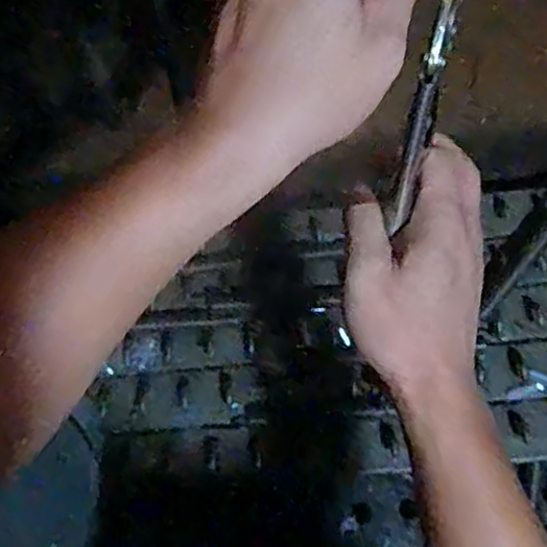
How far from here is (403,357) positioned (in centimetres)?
38.3

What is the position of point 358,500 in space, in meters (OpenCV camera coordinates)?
(0.079, 0.203, 0.710)

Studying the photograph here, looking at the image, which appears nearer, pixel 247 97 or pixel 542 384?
pixel 247 97

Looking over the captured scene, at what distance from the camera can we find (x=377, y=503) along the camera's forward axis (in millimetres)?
698

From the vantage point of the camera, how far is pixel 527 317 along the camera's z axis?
0.773 m

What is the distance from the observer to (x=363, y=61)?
0.273m

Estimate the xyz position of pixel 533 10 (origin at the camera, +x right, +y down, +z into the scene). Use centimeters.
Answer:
(27.9, -28.0, 70.9)

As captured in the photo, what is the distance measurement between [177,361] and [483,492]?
44.5cm

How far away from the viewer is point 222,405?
77.1 cm

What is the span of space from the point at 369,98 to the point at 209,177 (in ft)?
0.245

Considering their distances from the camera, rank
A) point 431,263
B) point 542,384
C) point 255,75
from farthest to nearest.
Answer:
point 542,384 → point 431,263 → point 255,75

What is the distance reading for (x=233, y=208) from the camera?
286 mm

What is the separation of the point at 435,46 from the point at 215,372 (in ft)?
1.701

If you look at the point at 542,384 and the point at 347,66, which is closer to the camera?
the point at 347,66

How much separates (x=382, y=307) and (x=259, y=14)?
179 millimetres

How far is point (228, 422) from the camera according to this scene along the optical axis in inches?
30.18

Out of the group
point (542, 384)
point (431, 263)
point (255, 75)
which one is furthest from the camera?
point (542, 384)

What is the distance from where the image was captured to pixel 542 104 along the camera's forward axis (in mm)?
767

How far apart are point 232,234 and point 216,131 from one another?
20.71 inches

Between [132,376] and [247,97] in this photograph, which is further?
[132,376]

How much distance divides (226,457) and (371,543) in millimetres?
162

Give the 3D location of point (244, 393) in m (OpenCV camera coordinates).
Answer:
(-0.030, 0.118, 0.772)

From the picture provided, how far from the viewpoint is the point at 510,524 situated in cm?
38.7
